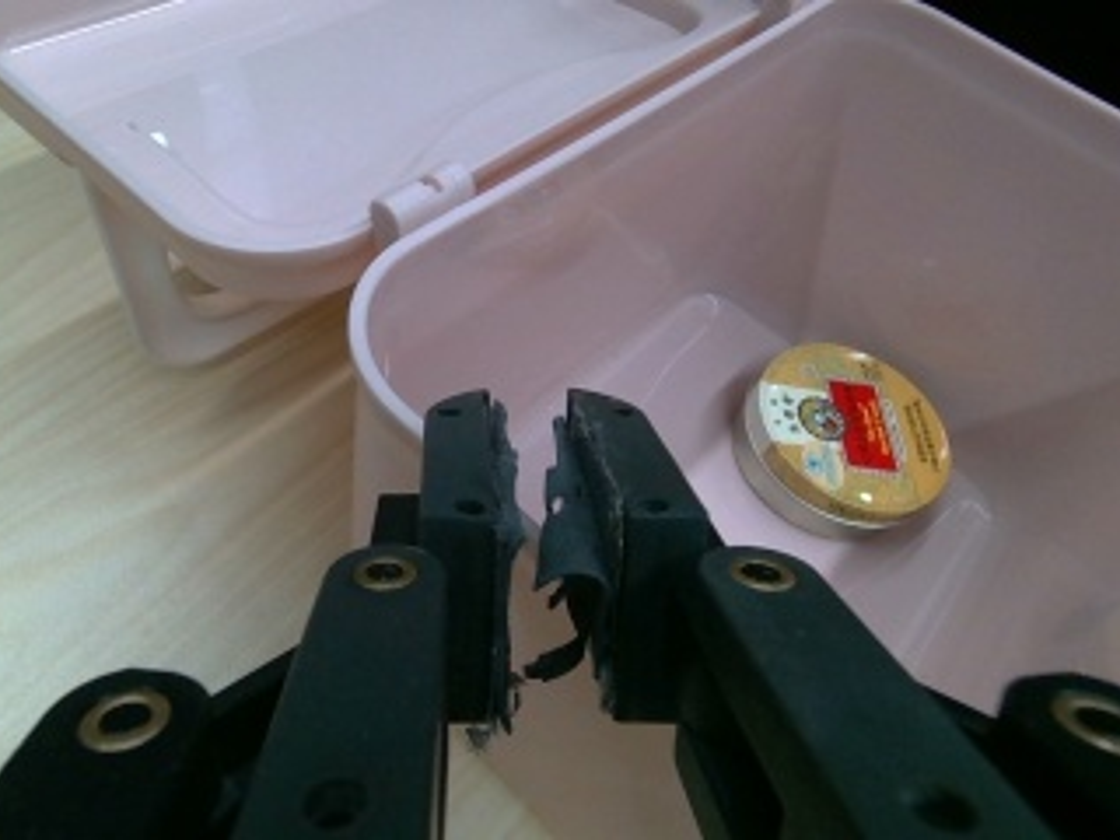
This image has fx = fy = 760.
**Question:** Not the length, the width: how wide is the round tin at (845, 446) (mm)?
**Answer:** Close to 66 mm.

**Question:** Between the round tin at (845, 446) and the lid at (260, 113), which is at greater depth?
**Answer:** I think the round tin.

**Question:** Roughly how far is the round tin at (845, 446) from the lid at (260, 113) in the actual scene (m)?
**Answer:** The distance is about 0.213 m.

